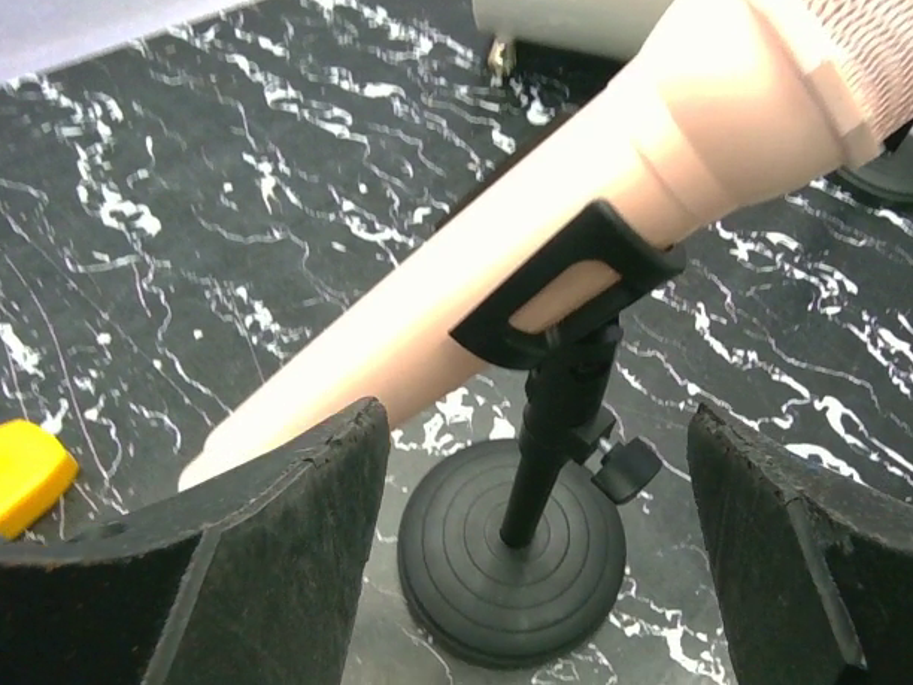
Would you agree or disagree that, from the camera's view, the small yellow block at [6, 475] is not on the gripper's right?
[a] disagree [b] agree
b
A vertical line starts at the photo's centre and slides sideways. To reach a side edge without ever crossing the small yellow block at [6, 475], which way should it slide, right or left?
[a] right [b] left
a
